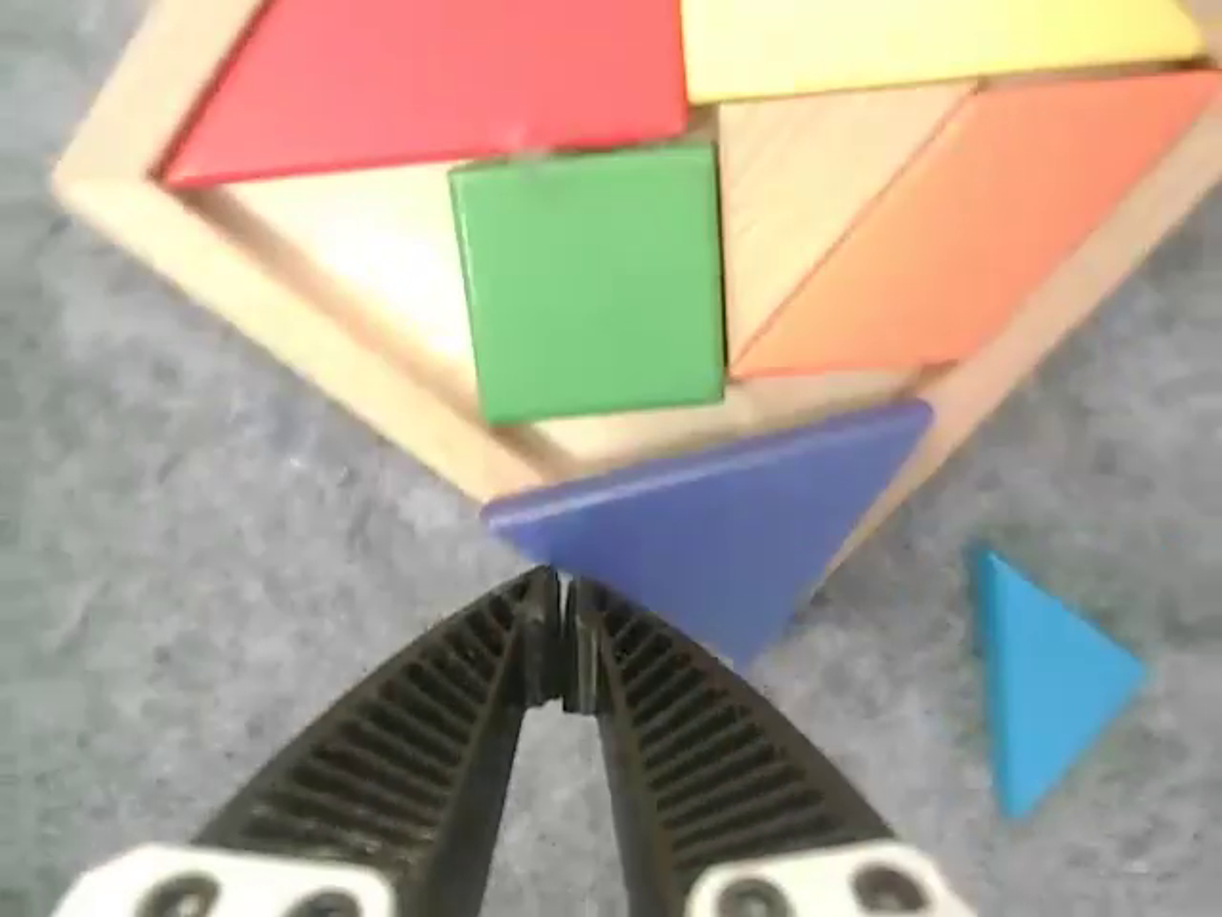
Say whether the green square near <592, 253> appears up or down from the blue triangle near <718, 535> in the image.
Options: down | up

up

Is the green square near <592, 253> over 80 mm across?
Options: No | Yes

No

